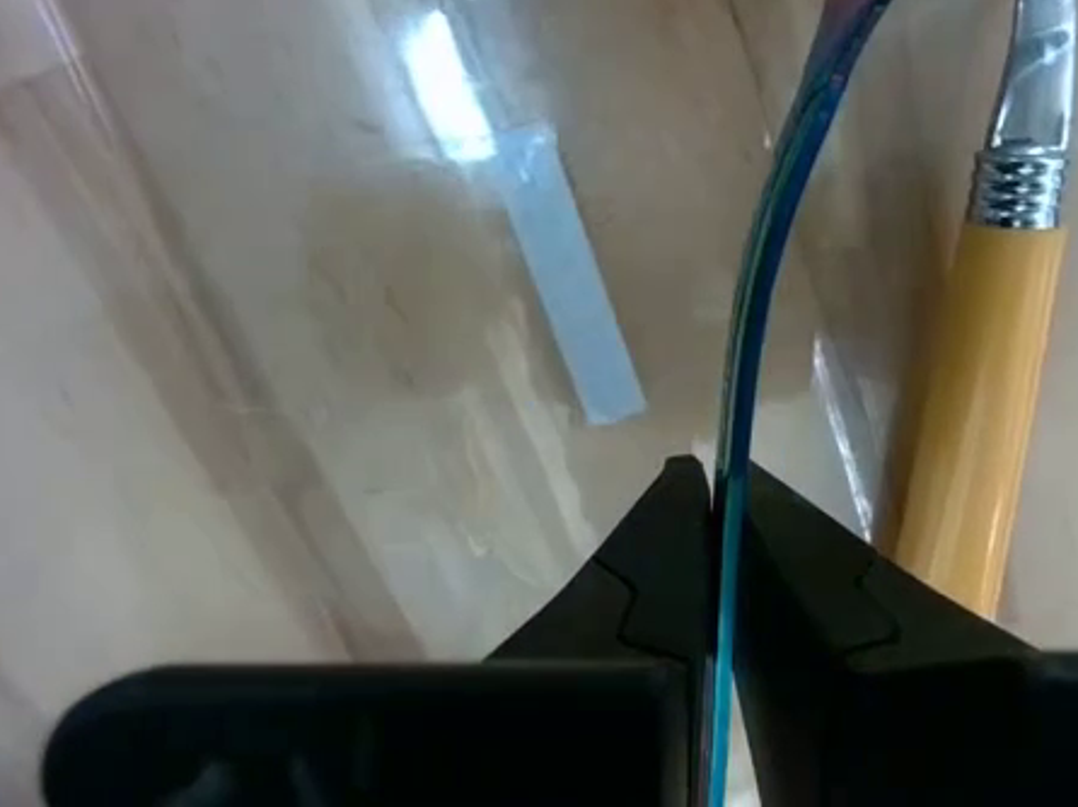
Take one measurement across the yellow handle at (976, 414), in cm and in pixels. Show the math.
True size ≈ 1.5 cm
Edge pixels: (924, 405), (1031, 425)
Apparent size = √((1031 − 924)² + (425 − 405)²) = 109 px
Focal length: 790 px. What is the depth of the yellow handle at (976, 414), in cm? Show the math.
Distance = focal length × true size ÷ apparent size = 790 × 1.5 ÷ 109 = 10.9 cm
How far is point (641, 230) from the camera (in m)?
0.111
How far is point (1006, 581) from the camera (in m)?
0.133
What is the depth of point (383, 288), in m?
0.113
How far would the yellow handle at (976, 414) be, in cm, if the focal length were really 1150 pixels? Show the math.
Distance = focal length × true size ÷ apparent size = 1150 × 1.5 ÷ 109 = 15.8 cm
